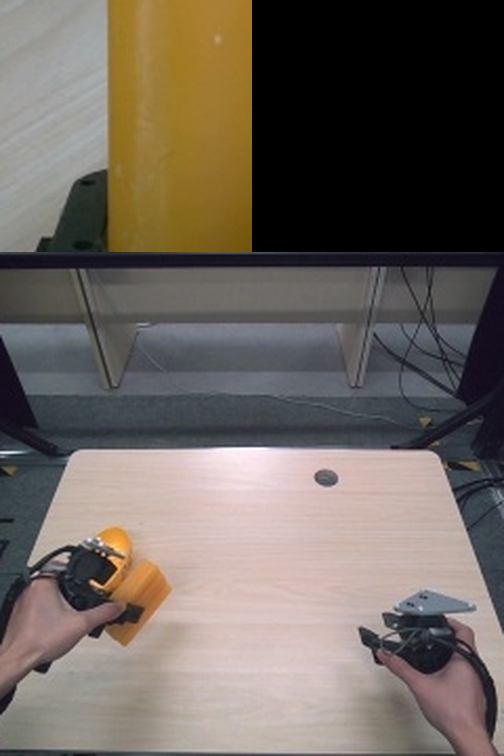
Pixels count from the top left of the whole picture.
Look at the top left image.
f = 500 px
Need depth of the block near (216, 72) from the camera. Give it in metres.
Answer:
0.070m.
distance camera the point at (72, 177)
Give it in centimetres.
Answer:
20.2cm.
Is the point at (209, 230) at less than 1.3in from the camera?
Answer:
no
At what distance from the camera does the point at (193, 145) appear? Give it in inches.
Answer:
It's roughly 2.7in from the lens.
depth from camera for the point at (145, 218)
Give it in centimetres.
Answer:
Close to 7.0cm.
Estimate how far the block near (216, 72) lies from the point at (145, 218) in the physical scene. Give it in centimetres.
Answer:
They're about 2.3cm apart.
